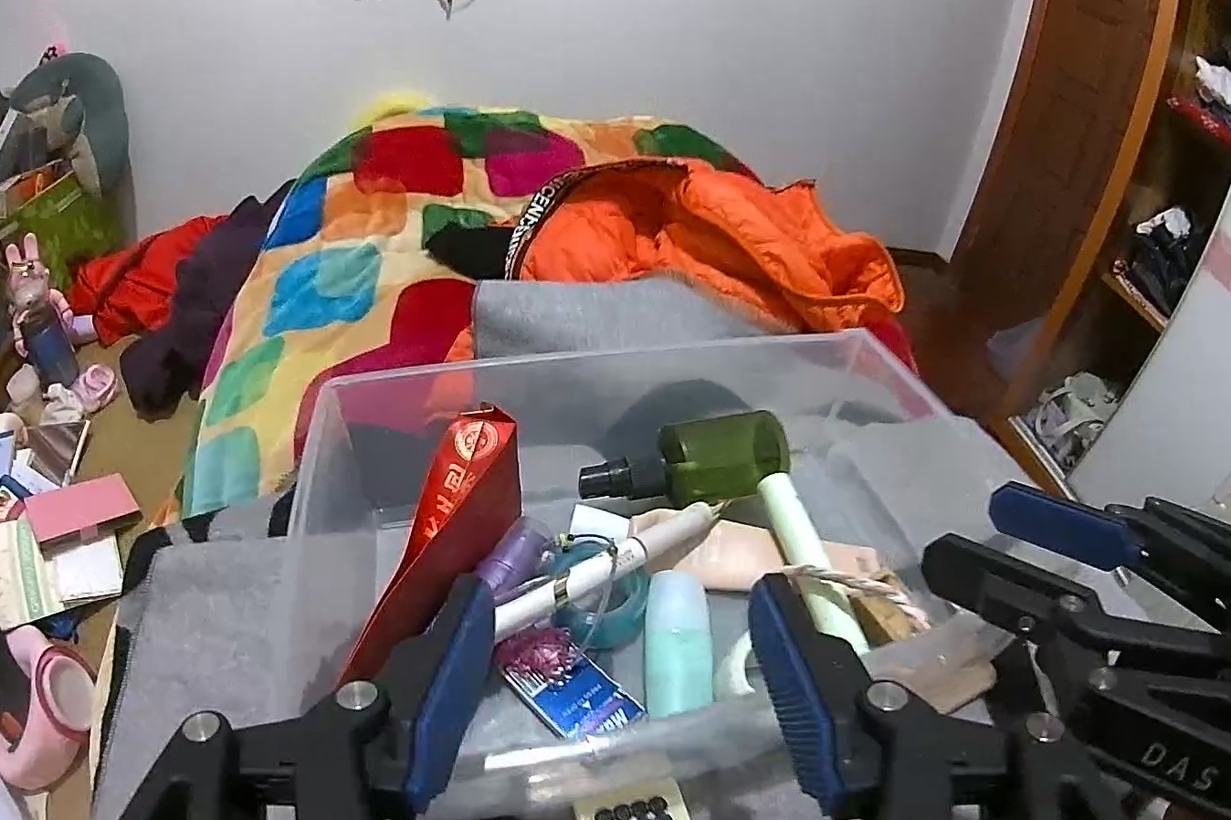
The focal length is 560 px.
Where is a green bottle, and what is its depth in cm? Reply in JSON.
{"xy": [717, 458], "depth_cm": 23.9}
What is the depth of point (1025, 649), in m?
0.21
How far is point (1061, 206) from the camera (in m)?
1.43
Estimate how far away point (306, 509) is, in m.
0.15
